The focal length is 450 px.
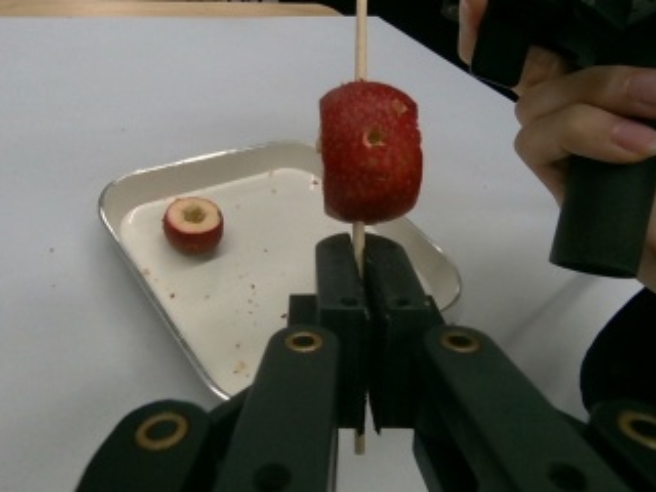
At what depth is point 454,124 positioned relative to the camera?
0.43 m

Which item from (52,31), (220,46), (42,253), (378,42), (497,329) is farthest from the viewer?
(378,42)

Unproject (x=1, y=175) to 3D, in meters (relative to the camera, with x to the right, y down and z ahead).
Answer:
(-0.173, -0.038, 0.227)

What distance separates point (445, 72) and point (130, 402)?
49.8 centimetres

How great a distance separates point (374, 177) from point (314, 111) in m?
0.31

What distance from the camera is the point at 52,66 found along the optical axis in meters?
0.31

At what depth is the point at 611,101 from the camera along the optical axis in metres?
0.13

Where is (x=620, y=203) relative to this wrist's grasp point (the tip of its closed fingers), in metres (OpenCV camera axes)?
(0.078, -0.019, 0.015)

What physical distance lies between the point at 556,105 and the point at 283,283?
0.461 feet

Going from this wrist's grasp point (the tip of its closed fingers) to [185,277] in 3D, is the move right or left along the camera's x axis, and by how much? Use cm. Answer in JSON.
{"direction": "left", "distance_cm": 7.3}

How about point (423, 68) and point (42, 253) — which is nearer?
point (42, 253)

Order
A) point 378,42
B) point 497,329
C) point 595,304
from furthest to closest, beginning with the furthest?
point 378,42
point 595,304
point 497,329

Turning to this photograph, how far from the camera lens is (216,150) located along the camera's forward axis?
0.29m

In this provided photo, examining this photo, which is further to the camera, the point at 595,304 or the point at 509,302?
the point at 595,304

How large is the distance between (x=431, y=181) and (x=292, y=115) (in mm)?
121

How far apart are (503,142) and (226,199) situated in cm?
29.3

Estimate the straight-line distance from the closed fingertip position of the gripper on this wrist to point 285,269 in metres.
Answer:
0.12

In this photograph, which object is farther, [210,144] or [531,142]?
[210,144]

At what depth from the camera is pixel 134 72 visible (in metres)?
0.34

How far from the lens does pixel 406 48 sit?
55.7 centimetres

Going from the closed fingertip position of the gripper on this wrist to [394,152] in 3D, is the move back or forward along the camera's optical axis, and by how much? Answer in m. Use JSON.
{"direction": "back", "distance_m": 0.037}

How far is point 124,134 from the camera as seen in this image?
0.921 feet

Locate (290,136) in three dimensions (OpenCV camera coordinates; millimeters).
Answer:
(-29, -82, 333)

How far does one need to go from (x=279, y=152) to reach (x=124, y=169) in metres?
0.10

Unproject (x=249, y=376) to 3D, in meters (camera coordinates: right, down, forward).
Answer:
(-0.033, 0.054, 0.184)

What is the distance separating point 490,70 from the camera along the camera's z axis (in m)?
0.15

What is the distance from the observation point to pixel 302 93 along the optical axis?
390mm
